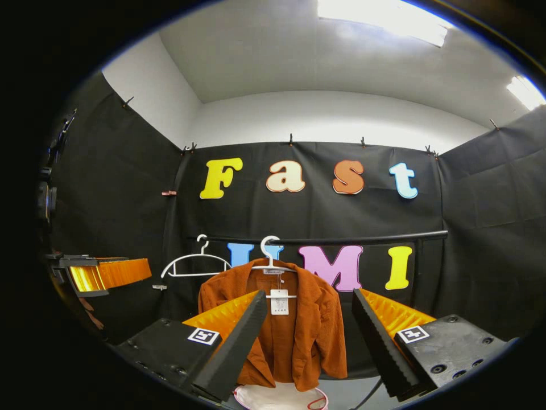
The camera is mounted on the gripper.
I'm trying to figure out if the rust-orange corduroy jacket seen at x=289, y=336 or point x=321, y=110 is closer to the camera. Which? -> The rust-orange corduroy jacket seen at x=289, y=336.
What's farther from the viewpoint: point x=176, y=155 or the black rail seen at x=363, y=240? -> Point x=176, y=155.
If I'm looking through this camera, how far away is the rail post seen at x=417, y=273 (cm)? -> 27.3 cm.
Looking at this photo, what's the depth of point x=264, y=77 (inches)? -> 72.6 in.
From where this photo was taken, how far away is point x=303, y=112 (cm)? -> 187.8 cm.
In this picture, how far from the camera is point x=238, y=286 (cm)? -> 44.8 cm.
